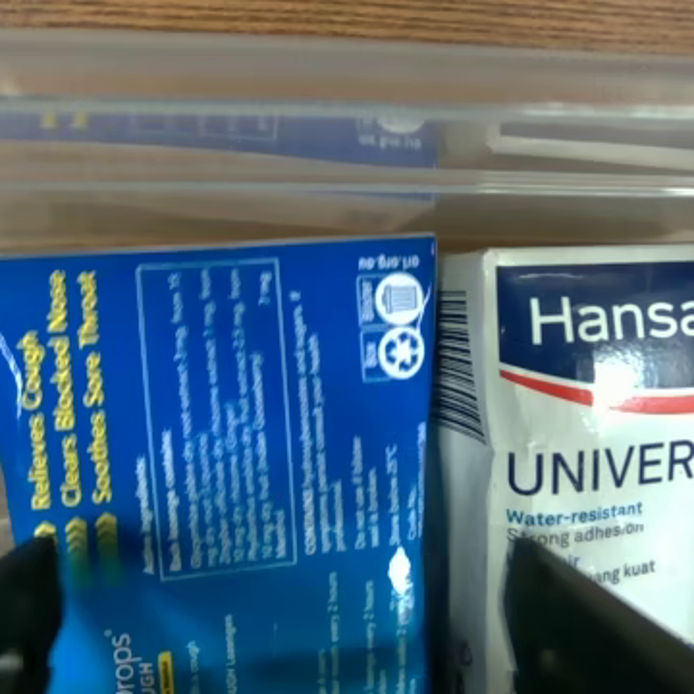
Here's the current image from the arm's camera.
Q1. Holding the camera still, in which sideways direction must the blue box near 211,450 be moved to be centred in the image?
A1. Right

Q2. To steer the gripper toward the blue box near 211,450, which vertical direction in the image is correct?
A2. Up

